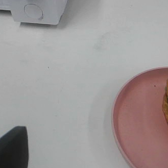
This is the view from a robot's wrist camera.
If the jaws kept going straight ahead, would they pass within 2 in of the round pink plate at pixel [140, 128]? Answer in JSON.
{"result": false}
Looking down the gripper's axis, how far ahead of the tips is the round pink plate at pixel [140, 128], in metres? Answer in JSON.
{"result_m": 0.222}
